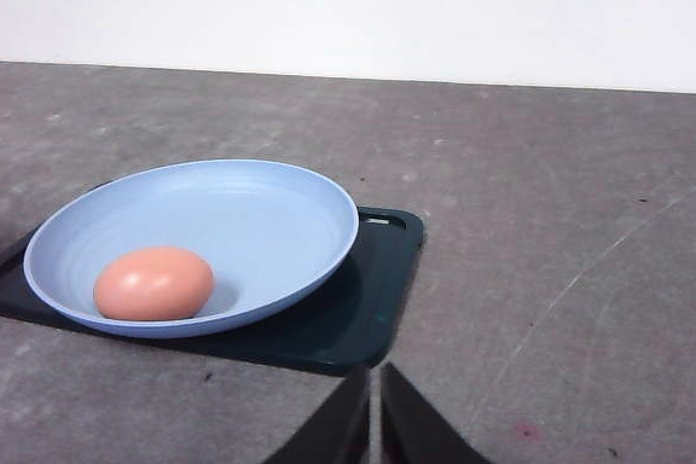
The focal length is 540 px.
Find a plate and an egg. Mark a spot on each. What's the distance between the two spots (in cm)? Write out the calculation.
Plate: pixel (272, 226), depth ≈ 38.6 cm
Egg: pixel (157, 283), depth ≈ 27.9 cm
Difference in the image plane ≈ 5.1 cm
Depth difference = 38.6 − 27.9 = 10.7 cm
Distance = √(difference in the image plane² + depth difference²) = √(5.1² + 10.7²) = 11.9 cm
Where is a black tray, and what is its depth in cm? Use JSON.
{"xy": [340, 329], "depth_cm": 30.4}
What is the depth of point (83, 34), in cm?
76.4
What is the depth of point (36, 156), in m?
0.52
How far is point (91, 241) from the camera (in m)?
0.36
